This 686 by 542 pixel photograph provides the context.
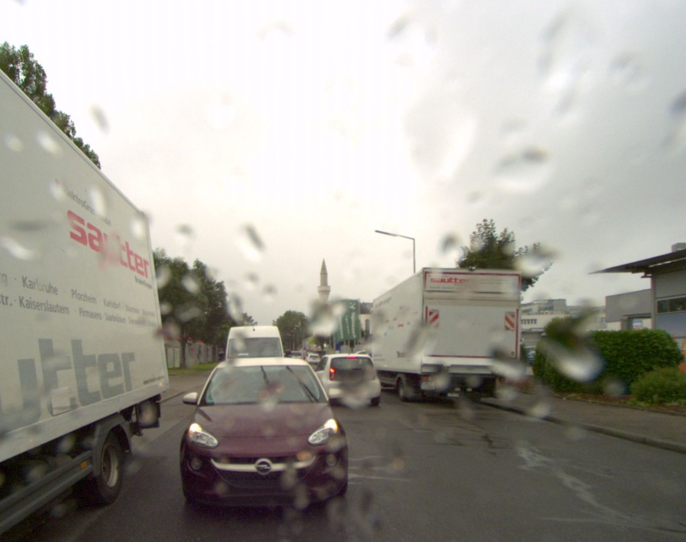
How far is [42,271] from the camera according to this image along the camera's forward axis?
327cm

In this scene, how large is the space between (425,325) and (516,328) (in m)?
2.38

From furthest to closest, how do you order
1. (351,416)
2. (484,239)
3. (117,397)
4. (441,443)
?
1. (484,239)
2. (351,416)
3. (441,443)
4. (117,397)

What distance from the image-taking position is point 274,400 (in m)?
5.90

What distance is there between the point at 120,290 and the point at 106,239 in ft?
2.10

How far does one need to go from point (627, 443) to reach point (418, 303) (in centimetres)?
546

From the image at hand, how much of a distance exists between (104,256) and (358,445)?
5128mm

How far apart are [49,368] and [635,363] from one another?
1535cm

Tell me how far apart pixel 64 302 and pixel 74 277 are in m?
0.32

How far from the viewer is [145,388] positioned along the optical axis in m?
5.30

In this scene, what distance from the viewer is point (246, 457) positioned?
153 inches

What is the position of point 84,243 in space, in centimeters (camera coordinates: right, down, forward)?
(-255, -29, 415)

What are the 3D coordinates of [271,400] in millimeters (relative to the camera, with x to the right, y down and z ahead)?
(-1014, 1768, 5890)

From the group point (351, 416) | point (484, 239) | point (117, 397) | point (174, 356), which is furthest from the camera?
point (174, 356)

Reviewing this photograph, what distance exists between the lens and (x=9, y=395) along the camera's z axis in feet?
8.18

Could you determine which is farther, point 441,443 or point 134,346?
point 441,443

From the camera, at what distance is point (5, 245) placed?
2854mm

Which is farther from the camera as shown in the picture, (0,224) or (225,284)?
(225,284)

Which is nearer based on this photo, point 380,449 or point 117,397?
point 117,397

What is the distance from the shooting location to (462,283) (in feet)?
40.8

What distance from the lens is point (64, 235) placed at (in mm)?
3834

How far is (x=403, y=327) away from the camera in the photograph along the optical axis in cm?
1364

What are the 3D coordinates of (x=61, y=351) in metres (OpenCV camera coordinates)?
(-2.33, 0.64, 3.31)
